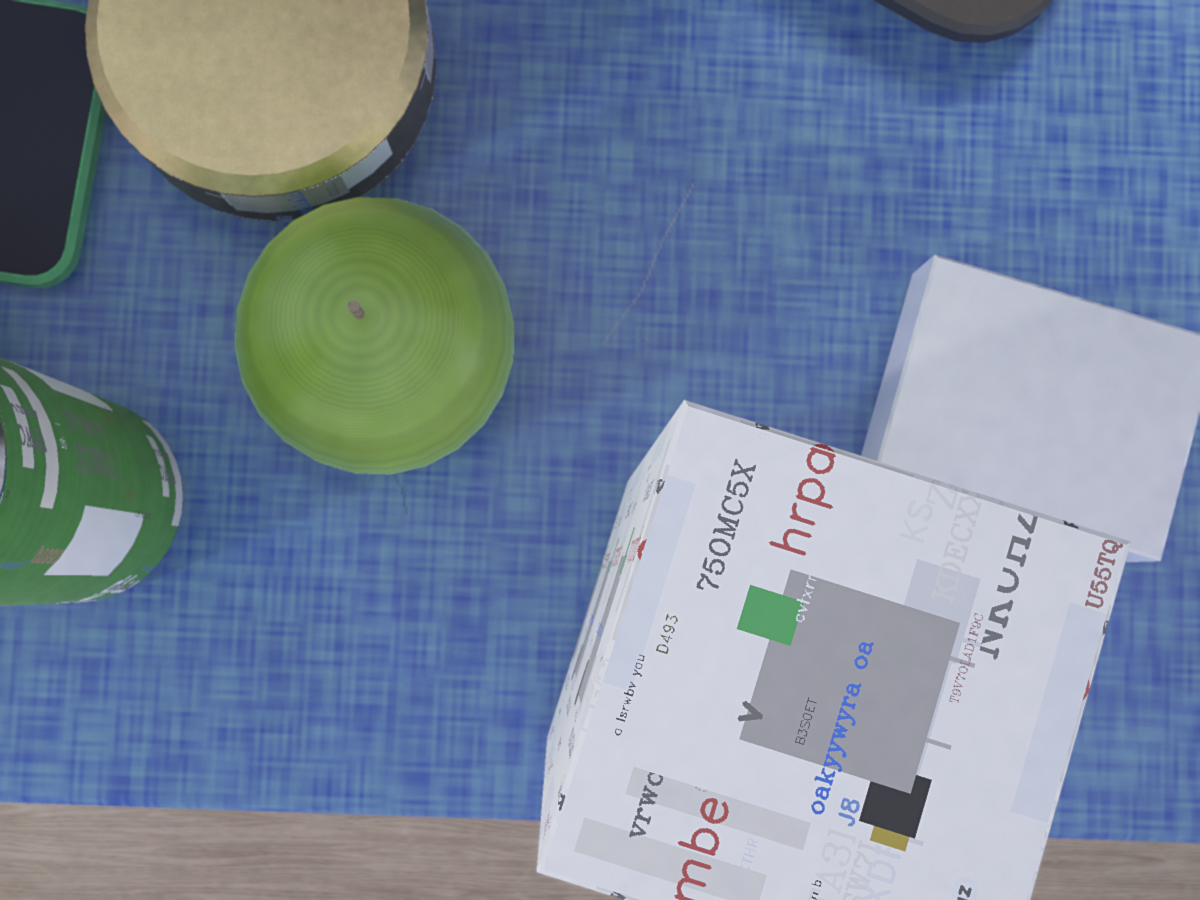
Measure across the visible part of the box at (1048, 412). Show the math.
True size ≈ 7.8 cm
Endpoints: (887, 365), (1187, 454)
Size in pixels = √((1187 − 887)² + (454 − 365)²) = 313 px
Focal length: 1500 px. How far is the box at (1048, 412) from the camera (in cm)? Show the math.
Depth = focal length × true size ÷ size in pixels = 1500 × 7.8 ÷ 313 = 37.4 cm
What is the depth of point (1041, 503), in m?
0.375
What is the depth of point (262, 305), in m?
0.345
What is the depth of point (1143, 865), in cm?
129.7
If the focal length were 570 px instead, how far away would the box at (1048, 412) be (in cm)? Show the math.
Depth = focal length × true size ÷ size in pixels = 570 × 7.8 ÷ 313 = 14.2 cm
